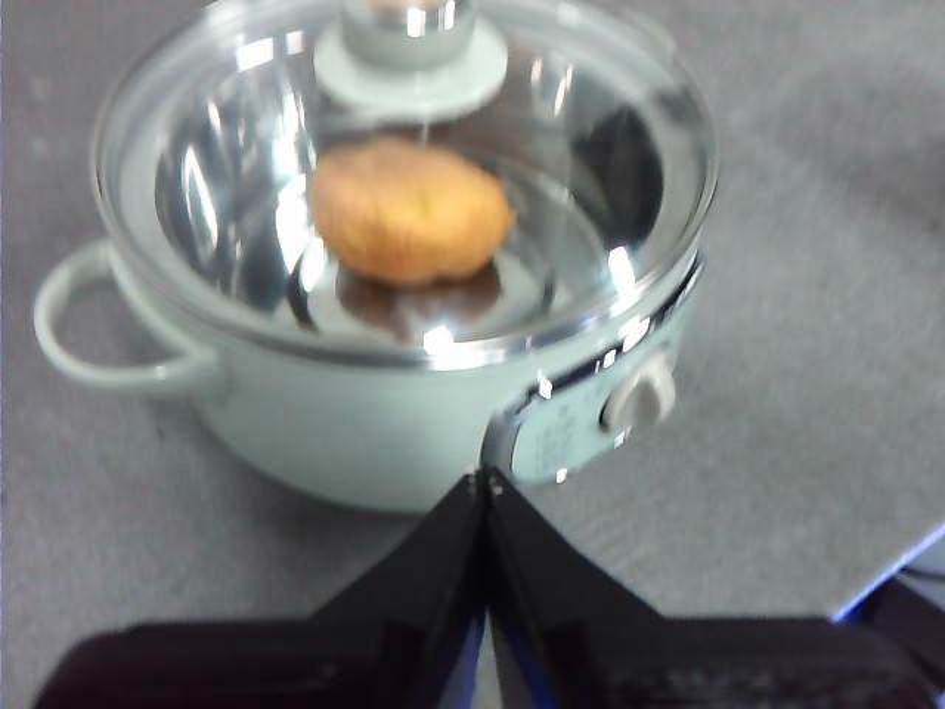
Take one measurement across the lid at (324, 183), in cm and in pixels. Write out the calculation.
Actual span ≈ 22.1 cm
Edges: (98, 183), (713, 183)
Span in pixels = 713 - 98 = 615 px
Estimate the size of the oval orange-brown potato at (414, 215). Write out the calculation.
Actual span ≈ 9.0 cm
Edges: (313, 193), (504, 235)
Span in pixels = sqrt((504 - 313)^2 + (235 - 193)^2) = 196 px
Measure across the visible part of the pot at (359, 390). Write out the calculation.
Actual span ≈ 21.5 cm
Edges: (96, 195), (692, 290)
Span in pixels = sqrt((692 - 96)^2 + (290 - 195)^2) = 604 px
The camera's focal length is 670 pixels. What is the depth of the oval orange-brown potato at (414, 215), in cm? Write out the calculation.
Distance from the camera = focal length * actual span / span in pixels = 670 * 9.0 / 196 = 30.8 cm
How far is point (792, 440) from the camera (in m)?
0.340
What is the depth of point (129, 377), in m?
0.214
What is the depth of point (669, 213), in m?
0.240
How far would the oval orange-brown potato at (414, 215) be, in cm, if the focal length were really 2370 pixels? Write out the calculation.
Distance from the camera = focal length * actual span / span in pixels = 2370 * 9.0 / 196 = 108.8 cm
